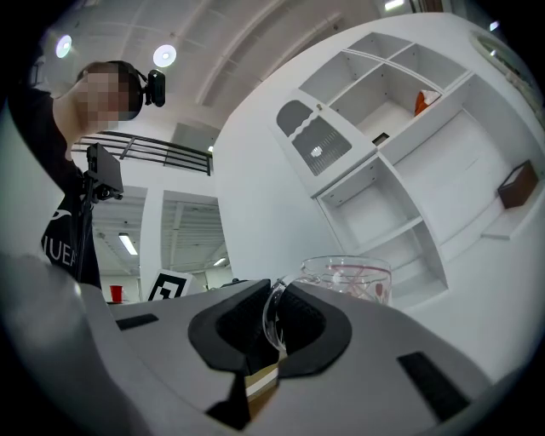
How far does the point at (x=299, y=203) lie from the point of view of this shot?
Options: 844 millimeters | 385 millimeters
844 millimeters

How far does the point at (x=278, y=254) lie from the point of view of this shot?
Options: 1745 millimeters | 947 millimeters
947 millimeters

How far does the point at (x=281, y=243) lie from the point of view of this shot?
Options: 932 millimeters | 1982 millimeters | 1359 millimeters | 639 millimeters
932 millimeters

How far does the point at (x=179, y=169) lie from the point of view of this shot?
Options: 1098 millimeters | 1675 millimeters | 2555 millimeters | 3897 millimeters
1675 millimeters

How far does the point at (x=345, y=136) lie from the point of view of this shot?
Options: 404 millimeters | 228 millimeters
404 millimeters

